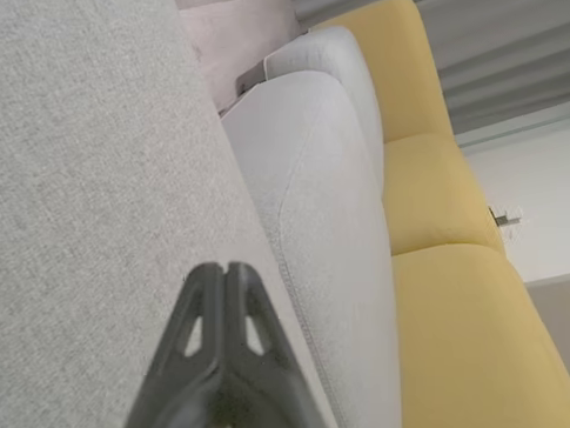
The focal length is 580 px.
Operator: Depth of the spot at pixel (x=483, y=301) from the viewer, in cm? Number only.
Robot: 141.6
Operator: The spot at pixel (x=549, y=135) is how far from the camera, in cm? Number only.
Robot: 319.8
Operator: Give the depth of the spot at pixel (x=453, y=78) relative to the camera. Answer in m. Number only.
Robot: 3.632
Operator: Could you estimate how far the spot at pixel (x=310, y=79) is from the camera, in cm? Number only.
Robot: 143.2
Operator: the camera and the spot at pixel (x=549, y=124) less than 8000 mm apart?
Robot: yes
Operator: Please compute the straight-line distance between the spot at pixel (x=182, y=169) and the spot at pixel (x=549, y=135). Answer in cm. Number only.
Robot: 325.8
